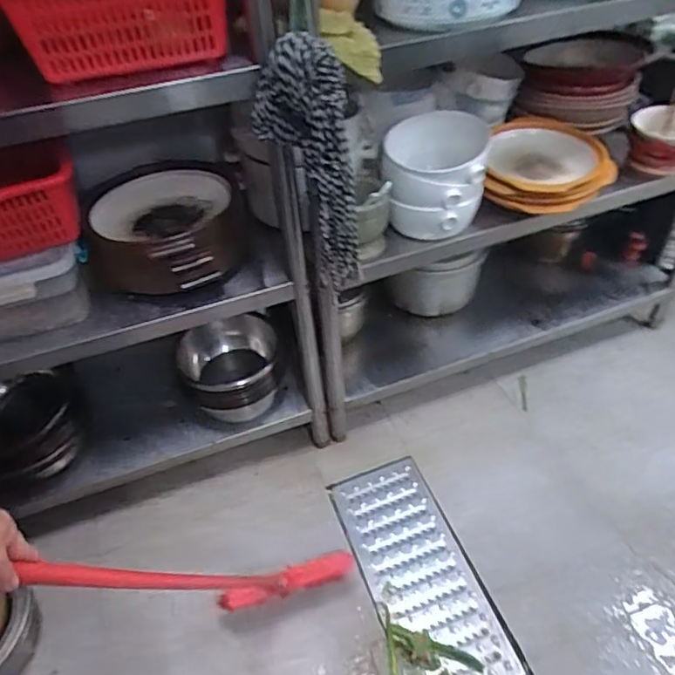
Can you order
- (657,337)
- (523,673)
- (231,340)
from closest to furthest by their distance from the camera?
(523,673) → (231,340) → (657,337)

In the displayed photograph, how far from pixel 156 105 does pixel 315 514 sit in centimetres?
109.9

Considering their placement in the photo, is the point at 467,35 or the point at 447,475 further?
the point at 447,475

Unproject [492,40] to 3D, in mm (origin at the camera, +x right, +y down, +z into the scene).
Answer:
(288, -552, 1042)

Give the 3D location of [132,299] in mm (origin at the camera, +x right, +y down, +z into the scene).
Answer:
(-421, -78, 1154)

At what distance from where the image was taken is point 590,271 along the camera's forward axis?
6.062 ft

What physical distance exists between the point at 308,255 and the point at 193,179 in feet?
1.040

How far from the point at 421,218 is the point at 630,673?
3.509 ft

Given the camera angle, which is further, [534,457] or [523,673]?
[534,457]

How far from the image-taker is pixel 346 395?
5.005 feet

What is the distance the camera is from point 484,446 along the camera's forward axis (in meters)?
1.615

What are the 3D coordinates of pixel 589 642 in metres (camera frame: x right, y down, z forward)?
(0.558, 0.673, 1.238)

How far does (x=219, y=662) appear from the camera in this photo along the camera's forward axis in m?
1.260

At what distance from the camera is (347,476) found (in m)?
1.588

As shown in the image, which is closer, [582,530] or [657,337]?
[582,530]

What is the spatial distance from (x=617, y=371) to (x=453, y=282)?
618 millimetres

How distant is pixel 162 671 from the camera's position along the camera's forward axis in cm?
124.3

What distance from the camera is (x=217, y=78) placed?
89.6 centimetres

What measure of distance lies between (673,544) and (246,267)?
4.036ft

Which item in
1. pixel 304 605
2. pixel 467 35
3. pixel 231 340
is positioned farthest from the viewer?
pixel 231 340

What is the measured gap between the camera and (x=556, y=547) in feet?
4.582

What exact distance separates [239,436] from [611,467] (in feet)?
3.348

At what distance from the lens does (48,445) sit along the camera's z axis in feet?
4.308
